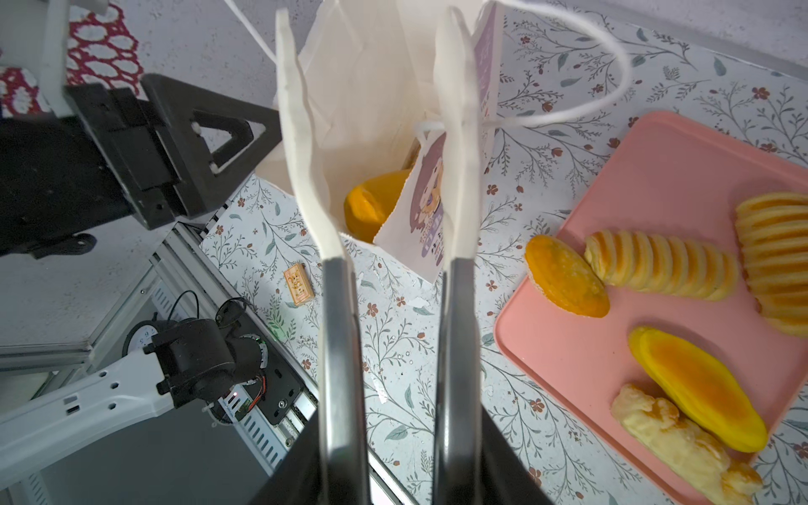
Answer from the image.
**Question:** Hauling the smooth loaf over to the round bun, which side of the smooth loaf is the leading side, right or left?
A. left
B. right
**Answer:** A.

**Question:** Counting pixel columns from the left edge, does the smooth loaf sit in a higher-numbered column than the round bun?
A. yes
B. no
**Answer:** A.

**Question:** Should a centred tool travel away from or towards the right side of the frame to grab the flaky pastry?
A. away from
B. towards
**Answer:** B.

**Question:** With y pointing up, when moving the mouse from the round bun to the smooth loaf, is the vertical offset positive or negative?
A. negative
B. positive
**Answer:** A.

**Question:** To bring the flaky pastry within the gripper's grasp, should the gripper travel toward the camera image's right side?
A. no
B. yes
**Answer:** B.

